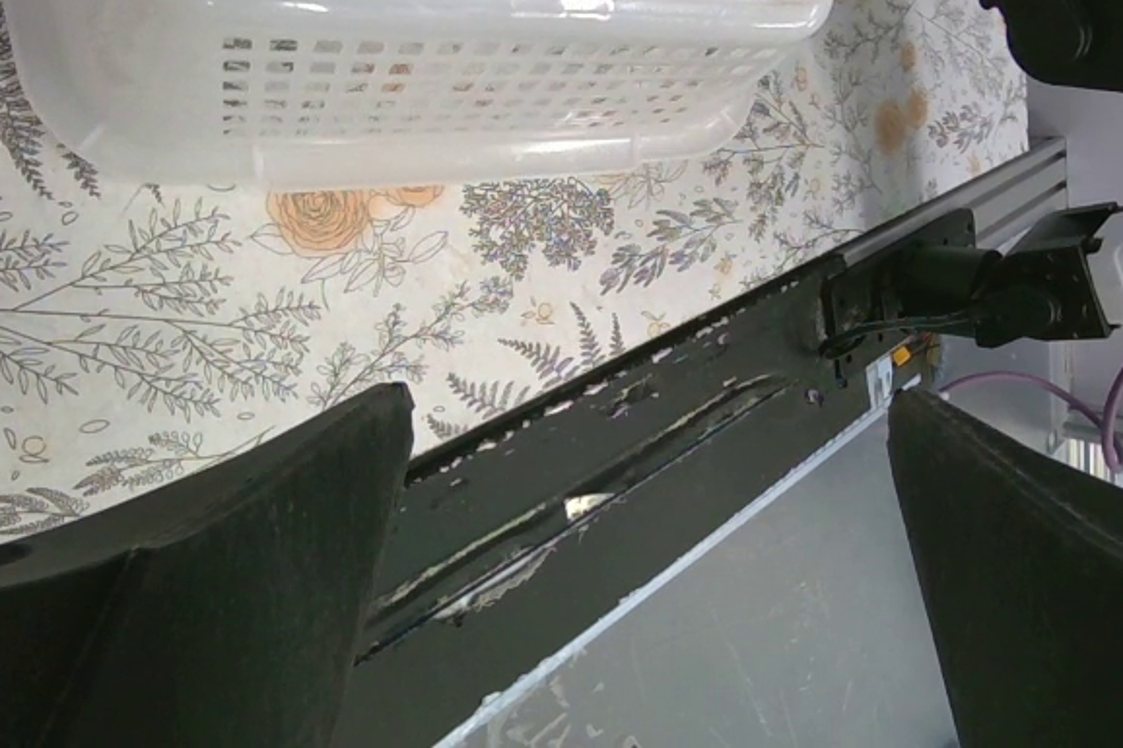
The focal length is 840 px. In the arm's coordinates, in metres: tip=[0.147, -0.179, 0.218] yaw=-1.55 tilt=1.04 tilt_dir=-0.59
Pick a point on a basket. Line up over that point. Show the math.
Basket: at (340, 0)
Going straight down, the gripper lands at: (249, 303)
Gap right in the picture ≈ -0.014 m, ignoring height (the point only appears right of the landing spot because of the viewpoint)
Gap up in the picture ≈ 0.082 m
Picture right, in the arm's axes = (cos(yaw), sin(yaw)) = (cos(-1.55), sin(-1.55)) = (0.021, -1.000)
Picture up, in the arm's axes = (-sin(yaw), cos(yaw)) = (1.000, 0.021)
Move = gap right · picture right + gap up · picture up = -0.014 · (0.021, -1.000) + 0.082 · (1.000, 0.021) = (0.082, 0.016) m
New position = tip + move = (0.147, -0.179) + (0.082, 0.016) = (0.229, -0.163) m
Distance to move = √(0.082² + 0.016²) = 0.084 m
Lined up before moving (within 0.02 m)? 0.084 ≥ 0.02, so no
